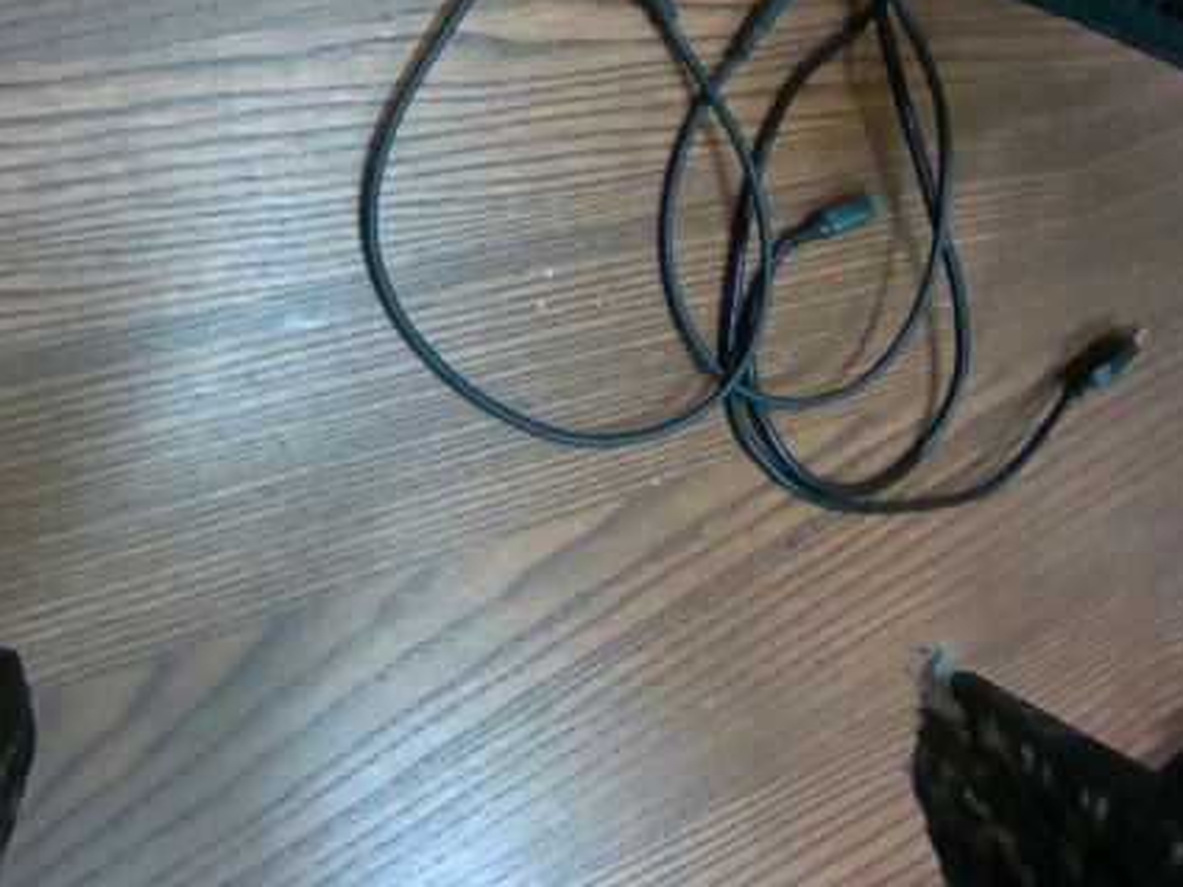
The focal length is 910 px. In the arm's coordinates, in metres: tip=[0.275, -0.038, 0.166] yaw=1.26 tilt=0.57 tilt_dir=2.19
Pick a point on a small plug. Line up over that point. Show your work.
Small plug: at (1095, 369)
Going straight down, the gripper lands at: (262, 497)
Offset right in the picture ≈ 0.340 m
Offset up in the picture ≈ 0.042 m
Picture right, in the arm's axes = (cos(yaw), sin(yaw)) = (cos(1.26), sin(1.26)) = (0.306, 0.952)
Picture up, in the arm's axes = (-sin(yaw), cos(yaw)) = (-0.952, 0.306)
Move = offset right × picture right + offset up × picture up = 0.340 × (0.306, 0.952) + 0.042 × (-0.952, 0.306) = (0.064, 0.337) m
New position = tip + move = (0.275, -0.038) + (0.064, 0.337) = (0.339, 0.299) m
Length of the move = √(0.064² + 0.337²) = 0.343 m
Lined up to begin with (within 0.02 m)? 0.343 ≥ 0.02, so no
